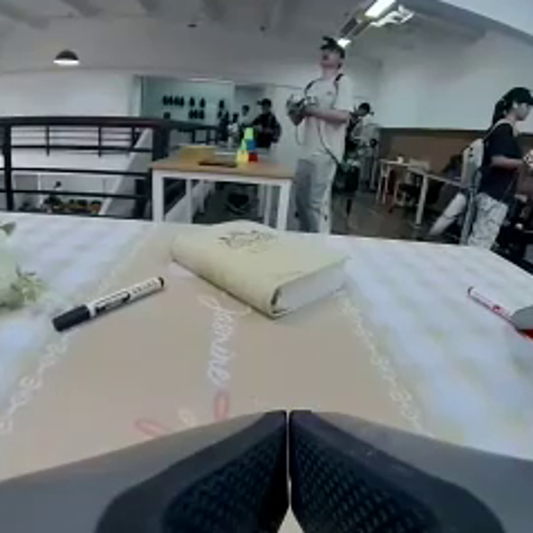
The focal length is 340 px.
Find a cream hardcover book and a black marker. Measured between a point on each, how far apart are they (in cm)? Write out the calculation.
Cream hardcover book: at (276, 272), depth ≈ 40.2 cm
Black marker: at (108, 303), depth ≈ 35.5 cm
Offset across the image ≈ 19.2 cm
Depth offset = 40.2 - 35.5 = 4.7 cm
Total distance = sqrt(offset across the image^2 + depth offset^2) = sqrt(19.2^2 + 4.7^2) = 19.8 cm
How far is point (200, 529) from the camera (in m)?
0.061
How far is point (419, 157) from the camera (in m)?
4.636
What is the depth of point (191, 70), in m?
4.332
